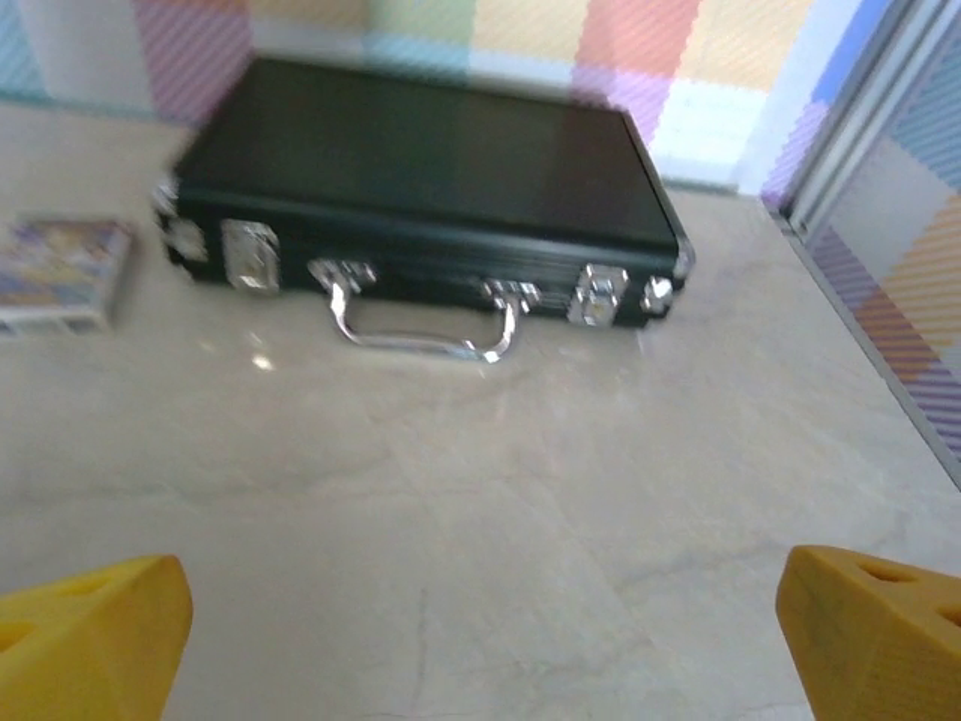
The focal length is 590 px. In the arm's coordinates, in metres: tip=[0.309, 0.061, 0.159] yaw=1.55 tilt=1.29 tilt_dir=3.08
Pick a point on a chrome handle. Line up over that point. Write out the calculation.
Chrome handle: pixel (341, 278)
Going straight down, the gripper lands: below the image
Gap right in the image ≈ -0.061 m
Gap up in the image ≈ 0.225 m
Image right, in the arm's axes = (cos(yaw), sin(yaw)) = (cos(1.55), sin(1.55)) = (0.021, 1.000)
Image up, in the arm's axes = (-sin(yaw), cos(yaw)) = (-1.000, 0.021)
Move = gap right · image right + gap up · image up = -0.061 · (0.021, 1.000) + 0.225 · (-1.000, 0.021) = (-0.226, -0.056) m
Goal = tip + move = (0.309, 0.061) + (-0.226, -0.056) = (0.083, 0.005) m
Length of the move = √((-0.226)² + (-0.056)²) = 0.233 m
Already lined up (within 0.02 m)? 0.233 ≥ 0.02, so no
